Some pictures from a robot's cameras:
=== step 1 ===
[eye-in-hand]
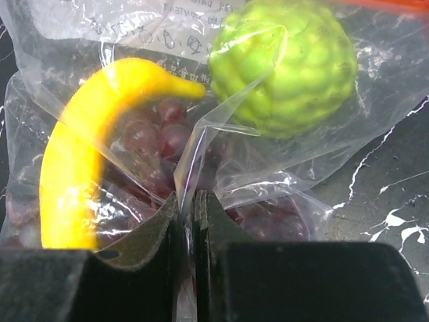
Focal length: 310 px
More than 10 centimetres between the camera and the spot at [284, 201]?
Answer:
Yes.
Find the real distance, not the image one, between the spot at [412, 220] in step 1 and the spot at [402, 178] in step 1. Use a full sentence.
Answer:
A straight line from the spot at [412, 220] in step 1 to the spot at [402, 178] in step 1 would be 2.6 centimetres long.
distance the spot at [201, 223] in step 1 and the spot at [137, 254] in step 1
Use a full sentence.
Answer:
The vector from the spot at [201, 223] in step 1 to the spot at [137, 254] in step 1 has a length of 3.1 centimetres.
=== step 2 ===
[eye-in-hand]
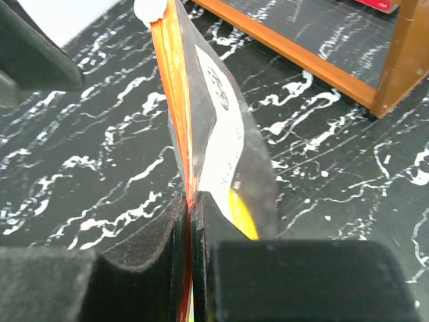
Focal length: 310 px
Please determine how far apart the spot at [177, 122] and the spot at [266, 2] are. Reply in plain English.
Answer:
Straight-line distance, the spot at [177, 122] to the spot at [266, 2]: 41.1 centimetres.
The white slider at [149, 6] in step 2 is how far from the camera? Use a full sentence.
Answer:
The distance between the lens and the white slider at [149, 6] in step 2 is 13.2 centimetres.
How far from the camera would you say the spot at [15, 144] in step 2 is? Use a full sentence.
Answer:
Along the camera's viewing axis, the spot at [15, 144] in step 2 is 49.8 centimetres out.
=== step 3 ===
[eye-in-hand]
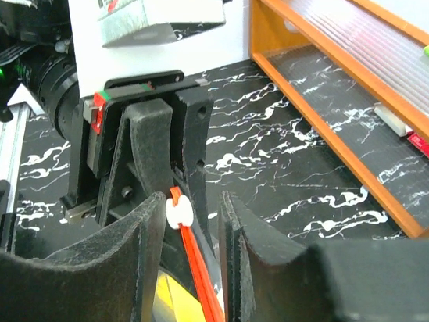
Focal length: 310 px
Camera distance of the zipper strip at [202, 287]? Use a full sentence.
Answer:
From where the picture was taken, the zipper strip at [202, 287] is about 15.9 centimetres away.
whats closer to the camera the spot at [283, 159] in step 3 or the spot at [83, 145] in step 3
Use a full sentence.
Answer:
Between the spot at [283, 159] in step 3 and the spot at [83, 145] in step 3, the one closer to the camera is the spot at [83, 145] in step 3.
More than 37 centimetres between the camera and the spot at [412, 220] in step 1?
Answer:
No.
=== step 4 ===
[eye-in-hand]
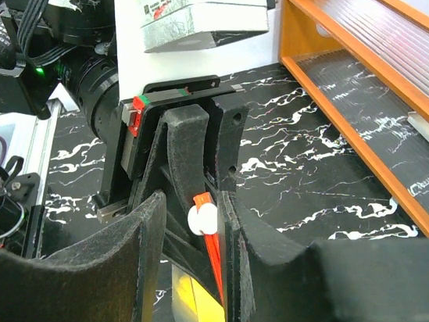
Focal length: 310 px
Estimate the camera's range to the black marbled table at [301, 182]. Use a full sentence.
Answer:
From the lens, the black marbled table at [301, 182] is about 48.8 centimetres away.
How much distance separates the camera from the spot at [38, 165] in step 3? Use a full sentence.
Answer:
The spot at [38, 165] in step 3 is at a depth of 54.8 centimetres.
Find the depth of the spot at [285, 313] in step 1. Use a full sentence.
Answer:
The spot at [285, 313] in step 1 lies at roughly 3.0 centimetres from the camera.
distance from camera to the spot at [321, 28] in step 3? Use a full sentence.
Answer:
The spot at [321, 28] in step 3 is at a depth of 47.7 centimetres.
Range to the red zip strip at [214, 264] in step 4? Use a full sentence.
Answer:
The depth at the red zip strip at [214, 264] in step 4 is 16.7 centimetres.
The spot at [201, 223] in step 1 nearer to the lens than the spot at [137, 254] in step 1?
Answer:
No.
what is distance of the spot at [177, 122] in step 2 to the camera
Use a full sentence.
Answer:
The camera's distance to the spot at [177, 122] in step 2 comes out to 13.3 centimetres.
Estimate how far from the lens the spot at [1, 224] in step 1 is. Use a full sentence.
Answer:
The spot at [1, 224] in step 1 appears at a camera distance of 26.3 centimetres.
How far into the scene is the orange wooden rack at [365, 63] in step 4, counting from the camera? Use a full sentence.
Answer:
The range from the camera to the orange wooden rack at [365, 63] in step 4 is 41.6 centimetres.
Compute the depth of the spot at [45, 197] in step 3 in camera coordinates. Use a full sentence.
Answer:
The camera is separated from the spot at [45, 197] in step 3 by 50.4 centimetres.
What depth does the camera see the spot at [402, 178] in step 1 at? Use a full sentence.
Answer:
The spot at [402, 178] in step 1 appears at a camera distance of 19.2 centimetres.
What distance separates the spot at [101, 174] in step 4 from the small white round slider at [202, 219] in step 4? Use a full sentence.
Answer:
The vector from the spot at [101, 174] in step 4 to the small white round slider at [202, 219] in step 4 has a length of 42.6 centimetres.
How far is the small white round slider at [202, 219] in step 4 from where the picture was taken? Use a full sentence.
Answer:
By my estimate, the small white round slider at [202, 219] in step 4 is 15.9 centimetres from the camera.
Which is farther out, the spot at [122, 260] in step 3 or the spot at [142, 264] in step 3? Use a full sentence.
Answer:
Of the spot at [122, 260] in step 3 and the spot at [142, 264] in step 3, the one farther from the camera is the spot at [142, 264] in step 3.
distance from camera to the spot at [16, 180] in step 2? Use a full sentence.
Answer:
The camera sees the spot at [16, 180] in step 2 at a depth of 46.2 centimetres.
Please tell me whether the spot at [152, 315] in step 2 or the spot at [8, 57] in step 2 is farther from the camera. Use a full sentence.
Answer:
When the spot at [152, 315] in step 2 and the spot at [8, 57] in step 2 are compared by camera distance, the farther is the spot at [8, 57] in step 2.
